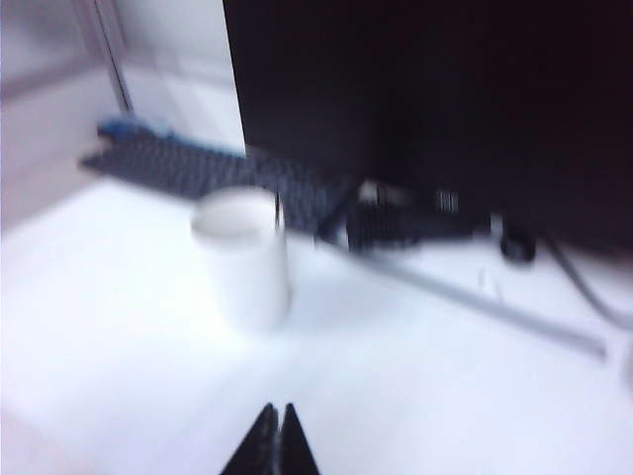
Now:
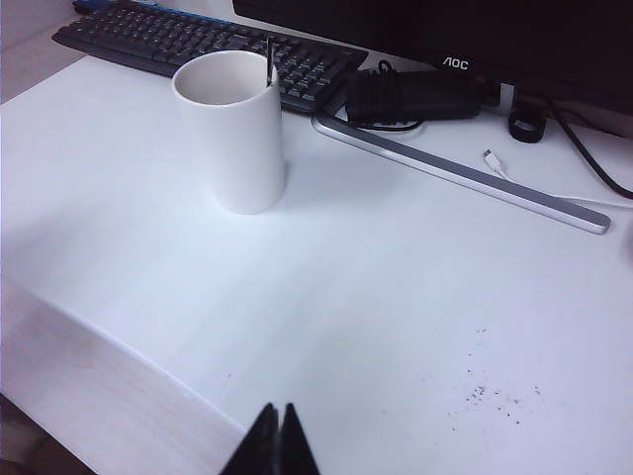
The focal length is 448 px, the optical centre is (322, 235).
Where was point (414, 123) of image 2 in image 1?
[412, 249]
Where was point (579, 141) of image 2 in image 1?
[569, 264]
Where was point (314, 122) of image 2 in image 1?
[316, 243]
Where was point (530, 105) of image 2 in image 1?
[522, 229]
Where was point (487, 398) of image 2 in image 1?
out of view
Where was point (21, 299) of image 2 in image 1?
[26, 430]
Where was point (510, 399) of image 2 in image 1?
out of view
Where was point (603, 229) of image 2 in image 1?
[599, 355]
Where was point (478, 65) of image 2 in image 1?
[467, 200]
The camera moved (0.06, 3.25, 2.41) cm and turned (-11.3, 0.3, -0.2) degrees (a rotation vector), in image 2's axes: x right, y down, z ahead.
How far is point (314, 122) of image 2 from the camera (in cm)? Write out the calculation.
Same point in image 1: (316, 243)
Lens distortion: small
With the camera's turn undone = (316, 243) rotated by (11.3, -0.3, 0.2) degrees = (314, 154)
Disparity in y = 154 - 122 = 32 px
Pixels from centre = 154 - 235 = -81 px
Depth = (focal length × move down - pixels from centre × move ahead) / disparity = (448 × 3.25 - (-81) × 2.41) / 32 = (1456 - (-195.21)) / 32 = 1651.21 / 32 = 51.6 cm
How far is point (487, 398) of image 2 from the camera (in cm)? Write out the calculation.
Same point in image 1: out of view, so can't triangulate
Depth ≈ 30.8 cm
